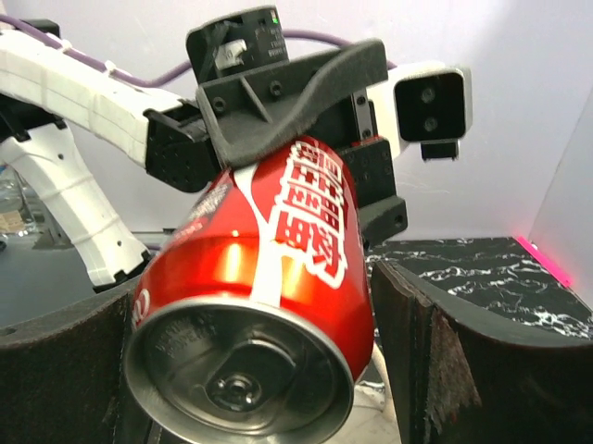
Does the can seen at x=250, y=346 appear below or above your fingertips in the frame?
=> below
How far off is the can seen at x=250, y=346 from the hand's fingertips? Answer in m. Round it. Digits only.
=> 0.07
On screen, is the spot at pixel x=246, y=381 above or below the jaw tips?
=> below
